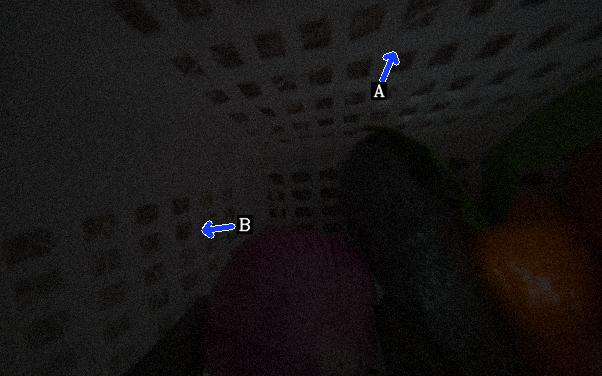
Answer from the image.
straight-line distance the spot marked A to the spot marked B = 9.4cm.
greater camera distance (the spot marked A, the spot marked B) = The spot marked B.
